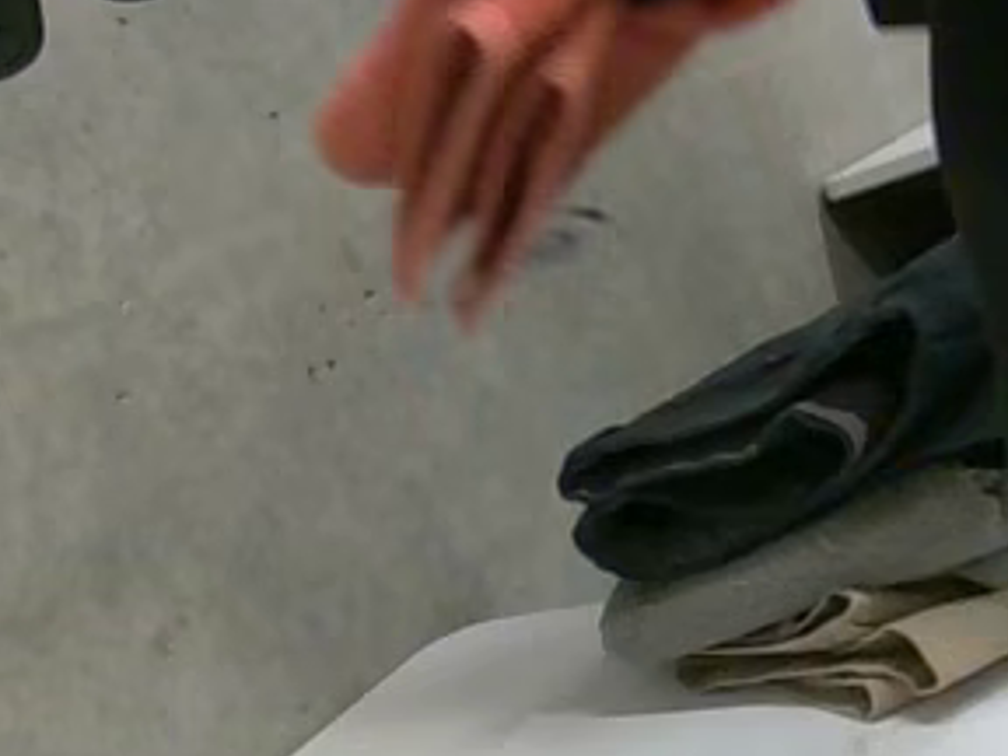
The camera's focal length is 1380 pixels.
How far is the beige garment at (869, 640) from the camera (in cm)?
58.0
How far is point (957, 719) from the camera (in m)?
0.558
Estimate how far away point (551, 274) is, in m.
1.206
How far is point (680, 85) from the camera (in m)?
1.476
